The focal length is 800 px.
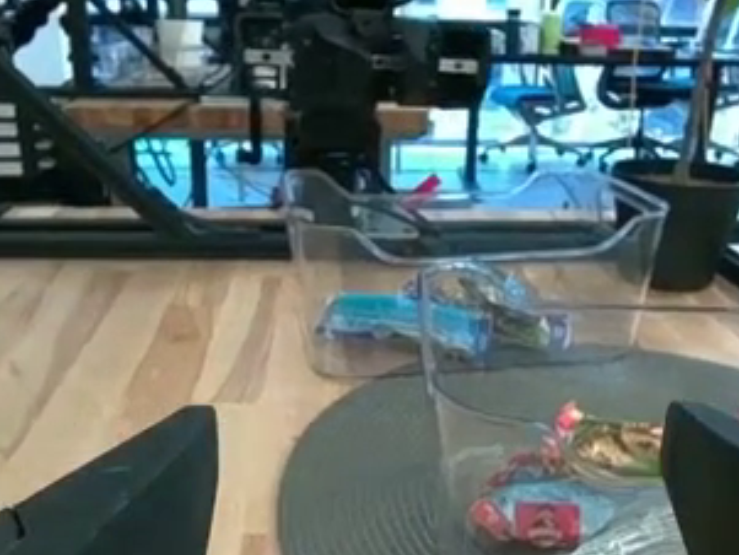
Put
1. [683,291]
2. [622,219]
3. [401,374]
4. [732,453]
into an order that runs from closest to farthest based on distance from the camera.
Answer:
[732,453] → [401,374] → [622,219] → [683,291]

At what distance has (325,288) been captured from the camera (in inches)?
21.06

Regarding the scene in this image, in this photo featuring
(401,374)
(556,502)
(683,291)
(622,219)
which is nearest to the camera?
(556,502)

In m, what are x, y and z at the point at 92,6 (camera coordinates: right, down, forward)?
(-0.653, -0.637, 1.926)

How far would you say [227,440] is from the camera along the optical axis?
0.45 m

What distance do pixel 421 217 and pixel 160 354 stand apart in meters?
0.31

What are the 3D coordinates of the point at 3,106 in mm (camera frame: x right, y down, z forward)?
(-336, -156, 748)

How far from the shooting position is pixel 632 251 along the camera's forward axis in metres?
0.54

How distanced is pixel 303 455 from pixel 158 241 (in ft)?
1.26

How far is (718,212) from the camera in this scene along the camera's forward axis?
0.67m

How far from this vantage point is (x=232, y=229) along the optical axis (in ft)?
2.57

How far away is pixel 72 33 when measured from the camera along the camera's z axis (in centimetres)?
188.8

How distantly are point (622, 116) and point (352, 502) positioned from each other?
4640 mm

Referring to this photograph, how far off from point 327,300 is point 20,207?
46.3cm

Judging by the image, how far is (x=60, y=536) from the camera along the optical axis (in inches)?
2.72

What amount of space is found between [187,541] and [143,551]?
0.51 inches

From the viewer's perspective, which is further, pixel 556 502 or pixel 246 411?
pixel 246 411

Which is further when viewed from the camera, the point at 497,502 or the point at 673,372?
the point at 673,372

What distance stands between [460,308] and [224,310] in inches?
7.94

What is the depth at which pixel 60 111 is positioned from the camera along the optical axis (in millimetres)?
732

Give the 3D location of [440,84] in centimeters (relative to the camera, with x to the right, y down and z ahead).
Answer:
(5.3, -14.1, 59.5)

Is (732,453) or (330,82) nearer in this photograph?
(732,453)

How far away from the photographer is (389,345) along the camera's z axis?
1.814 feet
